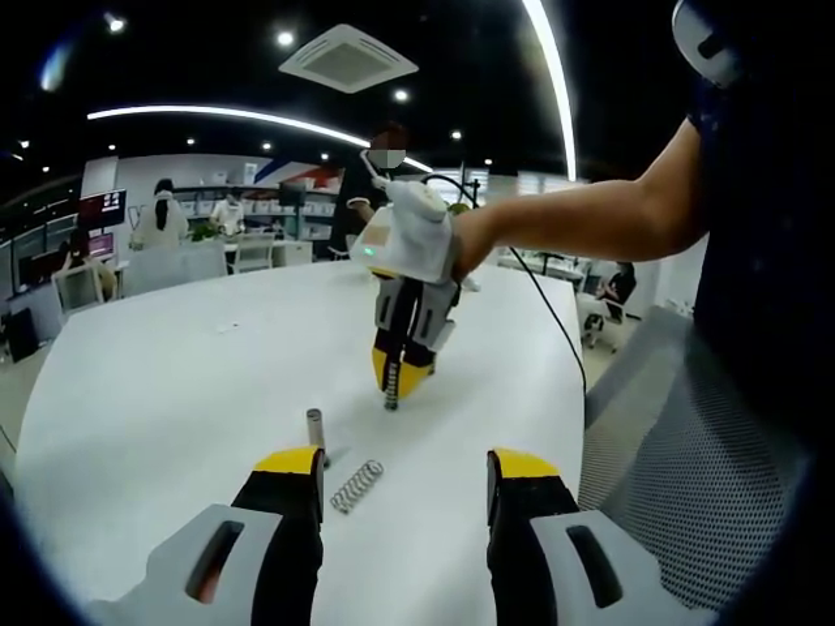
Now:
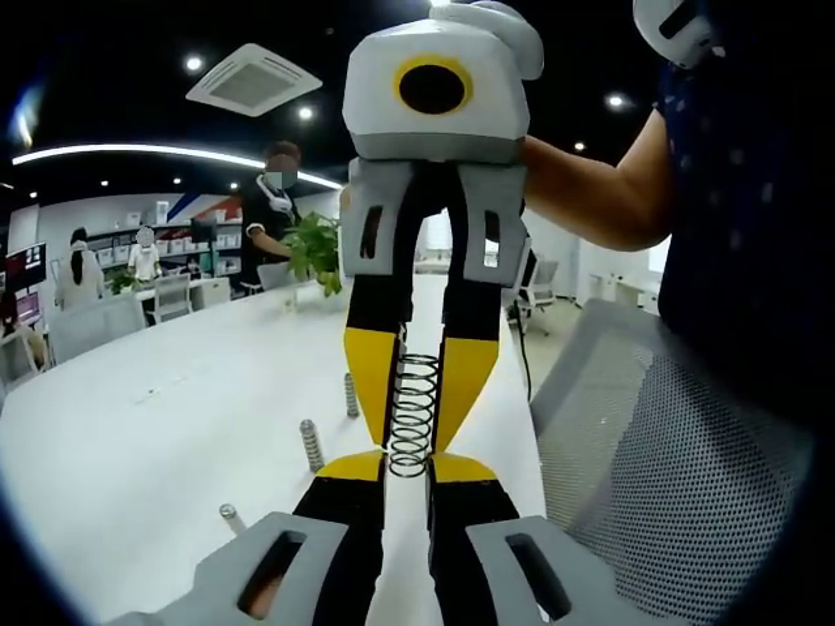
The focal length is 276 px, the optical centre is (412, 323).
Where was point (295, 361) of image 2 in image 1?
hidden
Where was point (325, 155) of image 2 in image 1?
[421, 140]
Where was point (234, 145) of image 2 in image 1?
[327, 118]
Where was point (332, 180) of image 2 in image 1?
[425, 164]
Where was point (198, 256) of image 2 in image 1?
[284, 218]
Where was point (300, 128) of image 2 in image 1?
[397, 108]
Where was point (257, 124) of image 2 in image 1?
[352, 101]
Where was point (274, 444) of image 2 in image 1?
[352, 382]
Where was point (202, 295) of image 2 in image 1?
[284, 255]
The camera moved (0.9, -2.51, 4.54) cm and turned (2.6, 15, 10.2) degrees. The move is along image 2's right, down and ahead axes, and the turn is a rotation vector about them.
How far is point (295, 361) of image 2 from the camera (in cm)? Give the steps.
Same point in image 1: hidden, so can't triangulate
Estimated depth ≈ 48.3 cm
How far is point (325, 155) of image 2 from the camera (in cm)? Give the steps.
Same point in image 1: (421, 140)
Lens distortion: too large to triangulate
Estimated depth ≈ 399.9 cm
